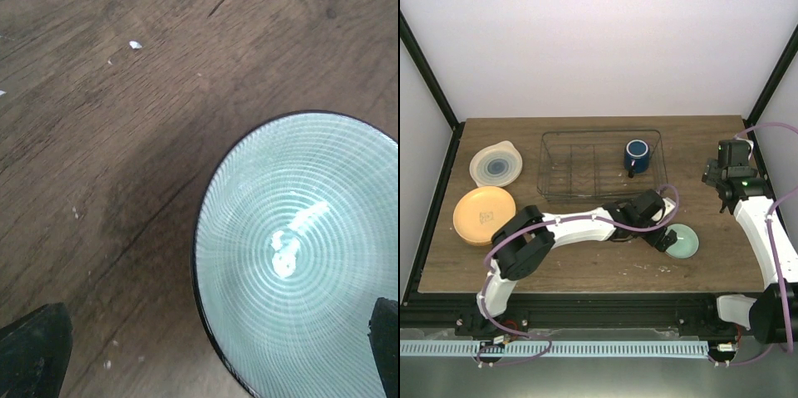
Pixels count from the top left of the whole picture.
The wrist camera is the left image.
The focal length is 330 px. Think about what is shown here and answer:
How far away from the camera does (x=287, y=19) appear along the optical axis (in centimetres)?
21.0

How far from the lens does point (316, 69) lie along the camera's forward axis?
0.21m

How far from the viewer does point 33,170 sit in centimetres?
15.3

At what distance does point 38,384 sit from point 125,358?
0.07m

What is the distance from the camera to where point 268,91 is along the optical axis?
0.635 ft

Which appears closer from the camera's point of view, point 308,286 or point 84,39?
point 308,286

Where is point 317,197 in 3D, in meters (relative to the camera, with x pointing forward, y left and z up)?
(0.152, -0.057, 0.001)

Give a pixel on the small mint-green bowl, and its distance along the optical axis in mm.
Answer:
(323, 258), 156 mm

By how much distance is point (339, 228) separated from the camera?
155 millimetres

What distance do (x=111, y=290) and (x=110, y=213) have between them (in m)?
0.04

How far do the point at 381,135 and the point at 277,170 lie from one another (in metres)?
0.04

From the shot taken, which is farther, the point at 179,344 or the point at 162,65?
the point at 162,65

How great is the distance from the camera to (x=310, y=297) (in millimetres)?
152

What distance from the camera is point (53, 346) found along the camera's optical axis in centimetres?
8.7

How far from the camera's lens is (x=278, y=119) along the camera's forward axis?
0.394ft

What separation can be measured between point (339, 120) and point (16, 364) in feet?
0.43

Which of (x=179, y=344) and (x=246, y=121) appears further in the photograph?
(x=246, y=121)

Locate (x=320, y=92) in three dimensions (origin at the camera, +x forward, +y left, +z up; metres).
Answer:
(0.203, -0.077, 0.067)
